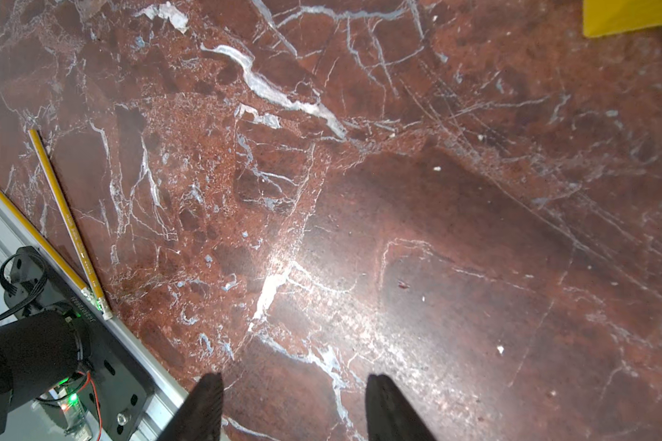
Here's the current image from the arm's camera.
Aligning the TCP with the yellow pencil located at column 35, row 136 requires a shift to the left.
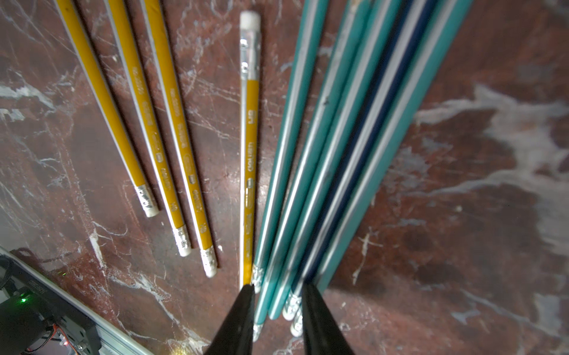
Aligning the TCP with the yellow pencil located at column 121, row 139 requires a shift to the left.
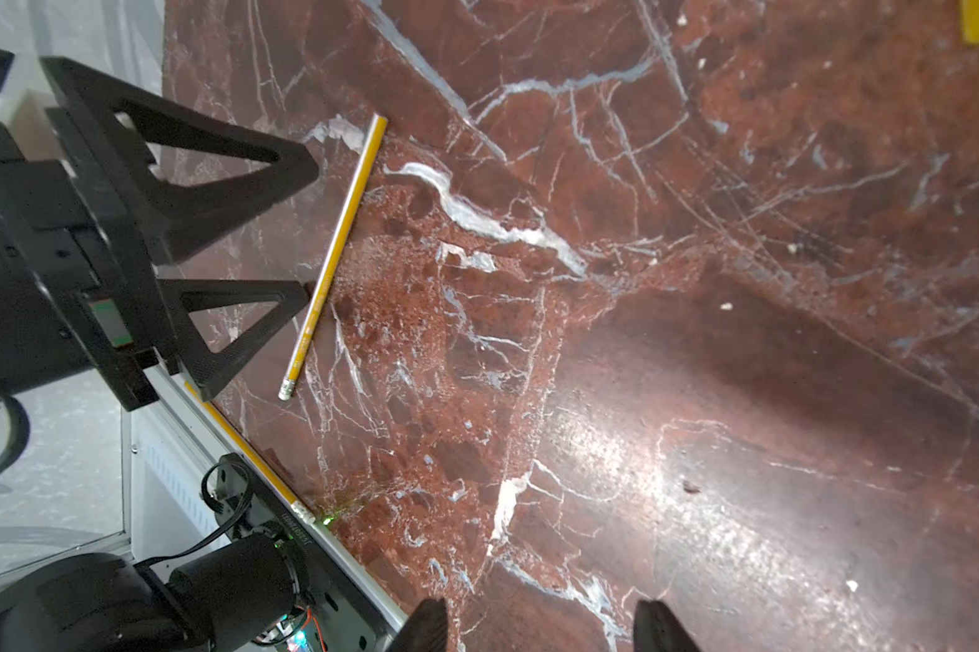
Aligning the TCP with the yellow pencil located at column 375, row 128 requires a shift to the left.
